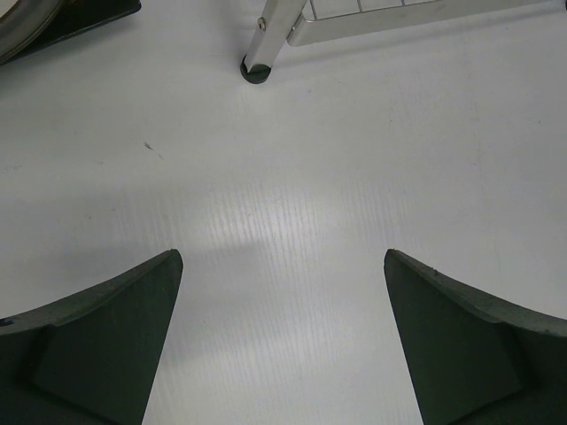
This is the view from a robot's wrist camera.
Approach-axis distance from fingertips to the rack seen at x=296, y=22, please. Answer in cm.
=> 15cm
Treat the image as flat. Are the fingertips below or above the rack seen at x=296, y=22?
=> below
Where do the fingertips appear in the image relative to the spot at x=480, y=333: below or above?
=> above
